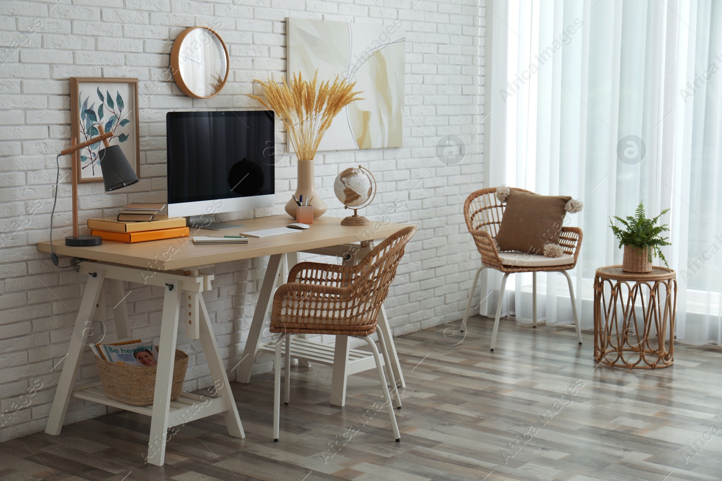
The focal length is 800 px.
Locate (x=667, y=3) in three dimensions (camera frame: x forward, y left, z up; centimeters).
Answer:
(427, -163, 126)

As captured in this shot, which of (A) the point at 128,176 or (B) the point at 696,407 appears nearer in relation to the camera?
(A) the point at 128,176

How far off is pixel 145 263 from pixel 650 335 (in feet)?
9.89

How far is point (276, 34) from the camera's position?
376 centimetres

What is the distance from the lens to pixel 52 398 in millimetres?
3098

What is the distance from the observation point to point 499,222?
15.7 ft

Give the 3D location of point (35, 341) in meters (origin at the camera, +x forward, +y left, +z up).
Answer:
(3.02, 1.22, -0.38)

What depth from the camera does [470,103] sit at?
195 inches

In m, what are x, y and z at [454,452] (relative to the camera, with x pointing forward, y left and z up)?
(2.83, -0.33, -0.75)

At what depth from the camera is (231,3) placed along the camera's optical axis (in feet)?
11.6

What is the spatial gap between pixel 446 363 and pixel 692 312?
4.70 feet

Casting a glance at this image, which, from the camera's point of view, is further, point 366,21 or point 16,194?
point 366,21

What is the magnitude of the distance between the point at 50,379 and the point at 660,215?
122 inches

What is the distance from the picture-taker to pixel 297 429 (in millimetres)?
3080

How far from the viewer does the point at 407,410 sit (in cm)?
328

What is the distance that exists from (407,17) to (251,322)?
193 cm

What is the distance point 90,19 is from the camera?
3043 mm

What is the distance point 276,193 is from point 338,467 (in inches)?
60.7

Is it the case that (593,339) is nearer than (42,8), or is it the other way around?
(42,8)

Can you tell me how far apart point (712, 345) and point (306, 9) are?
2762 millimetres

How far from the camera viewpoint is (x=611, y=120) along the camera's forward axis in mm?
4508

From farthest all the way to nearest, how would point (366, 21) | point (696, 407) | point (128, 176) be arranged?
1. point (366, 21)
2. point (696, 407)
3. point (128, 176)

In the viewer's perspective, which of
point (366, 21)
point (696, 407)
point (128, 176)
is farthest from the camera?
point (366, 21)
